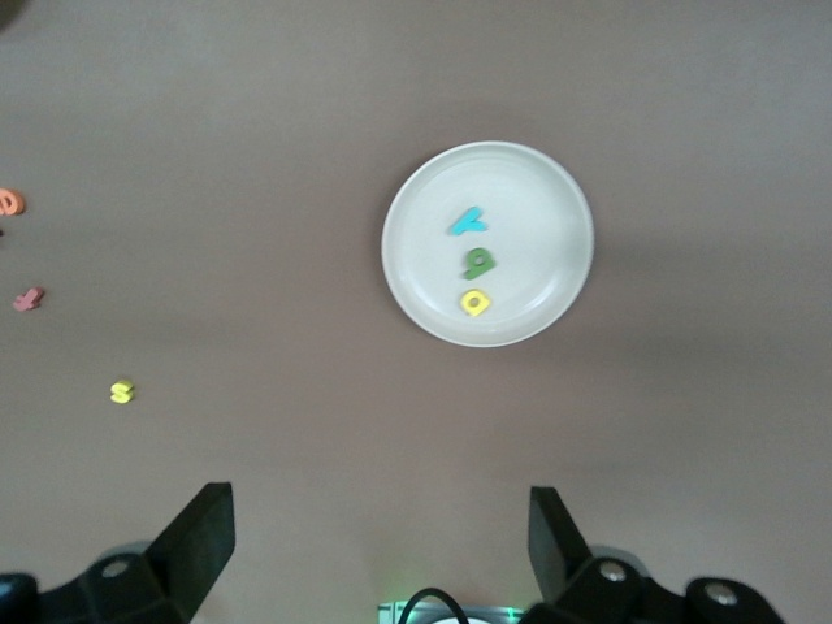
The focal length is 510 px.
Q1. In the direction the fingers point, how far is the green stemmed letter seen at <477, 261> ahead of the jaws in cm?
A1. approximately 34.6 cm

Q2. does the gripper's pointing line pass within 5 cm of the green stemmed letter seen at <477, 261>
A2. nope

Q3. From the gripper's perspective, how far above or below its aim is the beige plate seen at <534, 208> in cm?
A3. up 12.3 cm

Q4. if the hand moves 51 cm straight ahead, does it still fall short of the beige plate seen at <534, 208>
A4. nope

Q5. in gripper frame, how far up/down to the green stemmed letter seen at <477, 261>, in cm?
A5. up 7.2 cm

